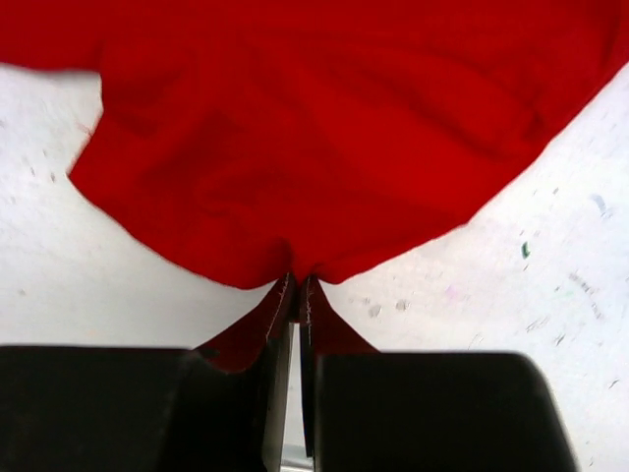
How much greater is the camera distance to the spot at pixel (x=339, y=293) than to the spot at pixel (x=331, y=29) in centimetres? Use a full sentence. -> Relative to the camera, the spot at pixel (x=339, y=293) is deeper than the spot at pixel (x=331, y=29) by 4.0 cm.
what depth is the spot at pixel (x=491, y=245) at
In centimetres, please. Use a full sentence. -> The scene depth at the spot at pixel (x=491, y=245) is 20.8 cm.
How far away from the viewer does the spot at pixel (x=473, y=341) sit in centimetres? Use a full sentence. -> The spot at pixel (x=473, y=341) has a depth from the camera of 22.5 cm.
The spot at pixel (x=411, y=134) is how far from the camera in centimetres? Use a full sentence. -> The estimated depth of the spot at pixel (x=411, y=134) from the camera is 18.7 cm.
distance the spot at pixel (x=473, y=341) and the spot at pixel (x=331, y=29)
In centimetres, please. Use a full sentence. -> The vector from the spot at pixel (x=473, y=341) to the spot at pixel (x=331, y=29) has a length of 18.4 cm.
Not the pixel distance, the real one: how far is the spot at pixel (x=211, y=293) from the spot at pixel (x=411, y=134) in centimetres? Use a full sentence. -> The distance of the spot at pixel (x=211, y=293) from the spot at pixel (x=411, y=134) is about 13.2 cm.
